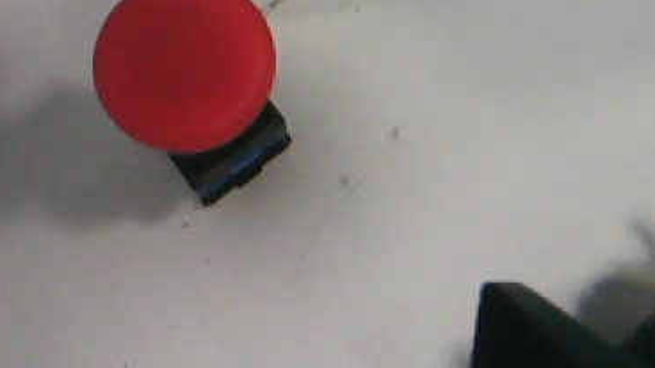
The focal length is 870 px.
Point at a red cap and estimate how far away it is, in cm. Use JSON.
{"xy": [185, 48], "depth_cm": 17.9}
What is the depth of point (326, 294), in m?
0.248
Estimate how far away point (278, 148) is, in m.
0.230
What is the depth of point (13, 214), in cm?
25.6
